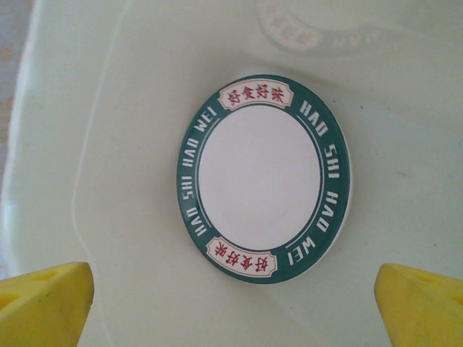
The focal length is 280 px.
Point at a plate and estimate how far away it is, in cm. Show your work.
Location: (264, 173)
Edge pixels: (260, 75), (267, 282)
Apparent size = √((267 − 260)² + (282 − 75)²) = 207 px
Real size ≈ 17.2 cm
Depth = focal length × real size / apparent size = 280 × 17.2 / 207 = 23.3 cm
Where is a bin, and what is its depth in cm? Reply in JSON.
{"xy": [87, 144], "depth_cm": 23.1}
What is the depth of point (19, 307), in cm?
6.4
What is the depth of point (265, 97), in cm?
23.9
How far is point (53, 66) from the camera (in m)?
0.192
